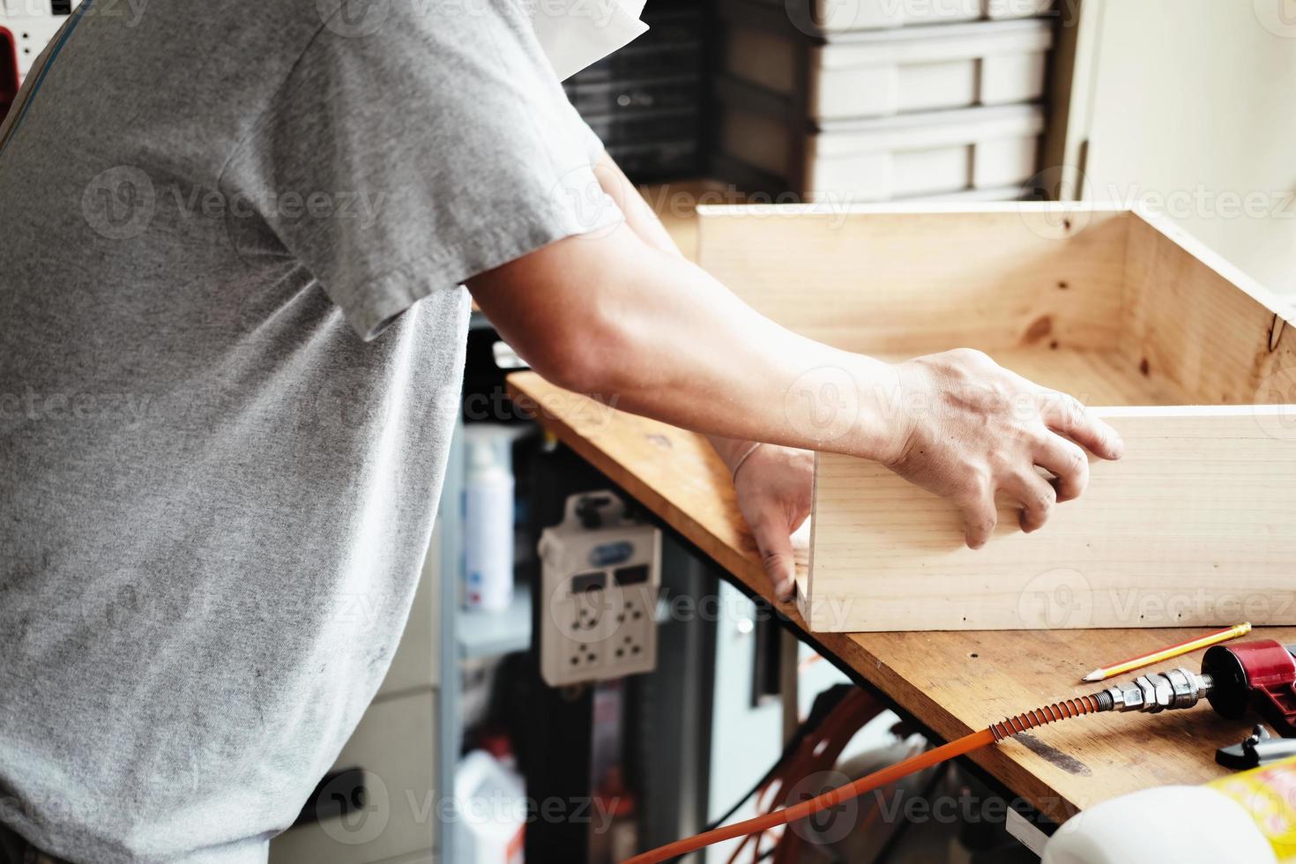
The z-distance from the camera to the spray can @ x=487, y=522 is 2.45 m.
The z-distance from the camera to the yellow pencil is 1.46 m.
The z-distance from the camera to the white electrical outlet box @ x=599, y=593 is 2.22 m.
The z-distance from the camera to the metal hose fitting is 1.39 m.
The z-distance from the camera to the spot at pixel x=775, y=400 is 1.37 m.
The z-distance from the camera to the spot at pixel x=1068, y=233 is 1.93 m.
